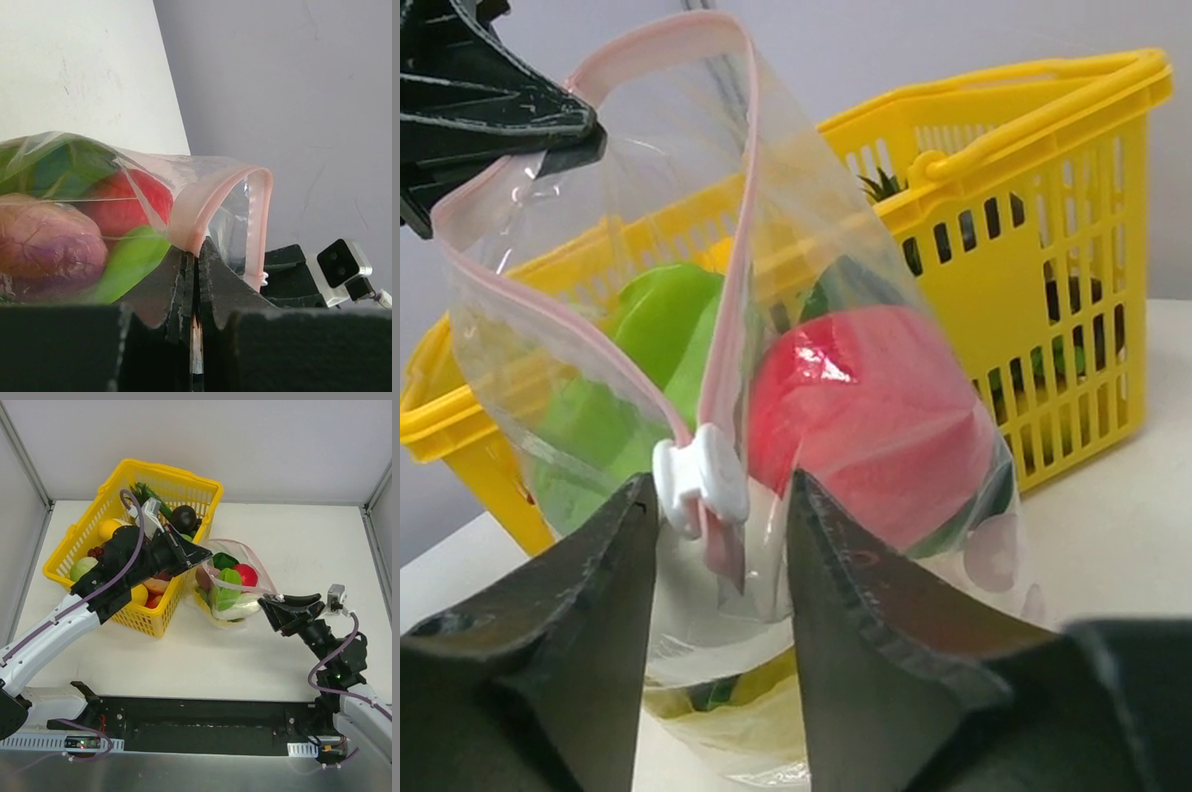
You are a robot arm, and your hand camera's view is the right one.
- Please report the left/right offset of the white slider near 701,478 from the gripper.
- That's 0.4 centimetres to the left.
